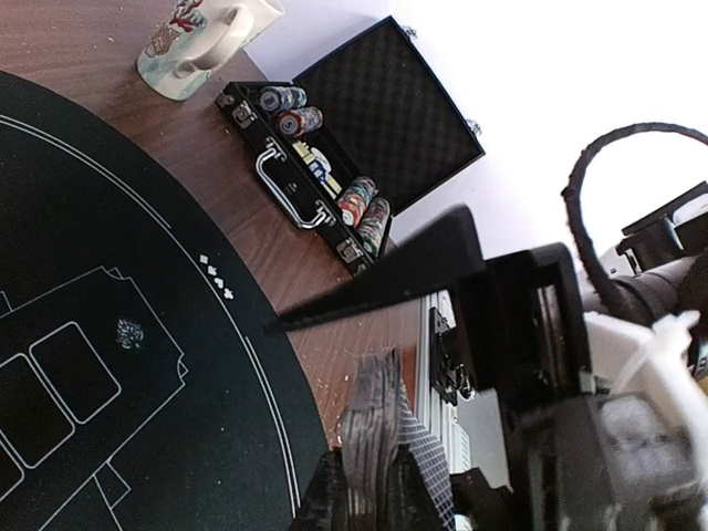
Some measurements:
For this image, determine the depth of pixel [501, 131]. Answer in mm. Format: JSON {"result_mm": 614}
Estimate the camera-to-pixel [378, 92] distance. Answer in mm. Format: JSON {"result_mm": 572}
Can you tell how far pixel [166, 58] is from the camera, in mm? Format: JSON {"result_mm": 274}
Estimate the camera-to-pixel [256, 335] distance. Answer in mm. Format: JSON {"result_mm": 271}
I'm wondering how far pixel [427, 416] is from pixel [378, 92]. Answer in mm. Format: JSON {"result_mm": 505}
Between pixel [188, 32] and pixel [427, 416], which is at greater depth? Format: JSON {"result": "pixel [427, 416]"}
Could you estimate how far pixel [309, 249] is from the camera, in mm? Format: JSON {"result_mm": 410}
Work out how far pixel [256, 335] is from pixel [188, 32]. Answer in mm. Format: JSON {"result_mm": 274}
